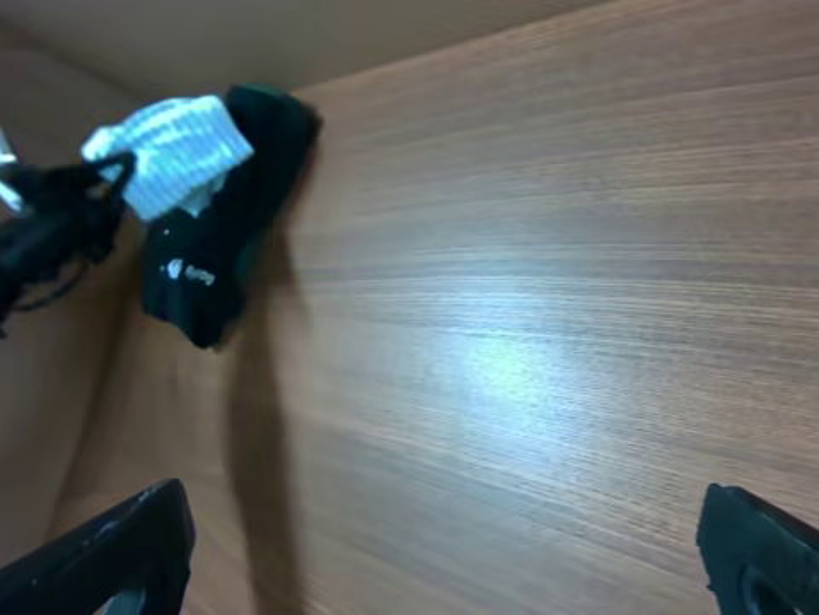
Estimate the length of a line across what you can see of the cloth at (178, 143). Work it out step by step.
True size ~ 13.4 cm
Edges: (124, 193), (223, 103)
Size in pixels = sqrt((223 - 124)**2 + (193 - 103)**2) = 134 px
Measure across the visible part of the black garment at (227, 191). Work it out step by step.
True size ~ 28.4 cm
Edges: (172, 322), (271, 91)
Size in pixels = sqrt((271 - 172)**2 + (322 - 91)**2) = 251 px
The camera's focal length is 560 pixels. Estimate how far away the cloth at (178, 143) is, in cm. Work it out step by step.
Depth = focal length * true size / size in pixels = 560 * 13.4 / 134 = 56.0 cm
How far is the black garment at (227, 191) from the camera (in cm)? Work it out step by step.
Depth = focal length * true size / size in pixels = 560 * 28.4 / 251 = 63.4 cm
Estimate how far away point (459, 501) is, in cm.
39.3
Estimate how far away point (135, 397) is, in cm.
71.9
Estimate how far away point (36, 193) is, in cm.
47.8
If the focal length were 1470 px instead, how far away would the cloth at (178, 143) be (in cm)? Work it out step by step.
Depth = focal length * true size / size in pixels = 1470 * 13.4 / 134 = 147.0 cm
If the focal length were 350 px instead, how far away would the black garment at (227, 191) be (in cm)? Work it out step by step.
Depth = focal length * true size / size in pixels = 350 * 28.4 / 251 = 39.6 cm
